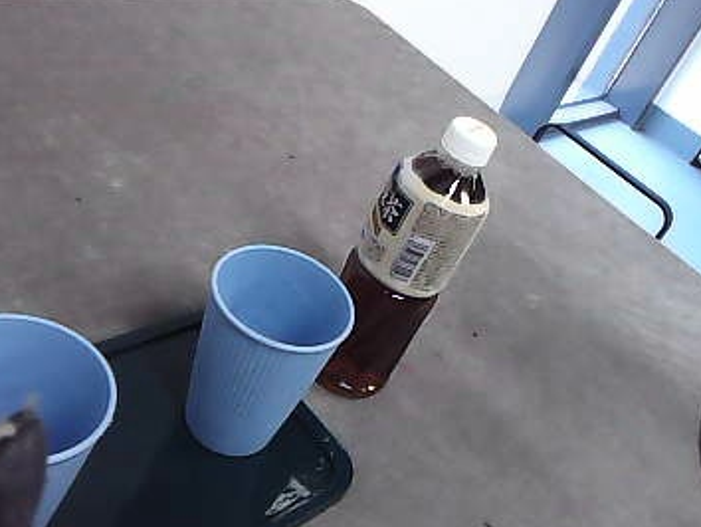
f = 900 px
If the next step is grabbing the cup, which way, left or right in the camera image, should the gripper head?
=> left
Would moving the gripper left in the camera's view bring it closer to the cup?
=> yes
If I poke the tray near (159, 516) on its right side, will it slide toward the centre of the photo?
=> no
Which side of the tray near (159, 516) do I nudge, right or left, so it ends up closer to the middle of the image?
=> left
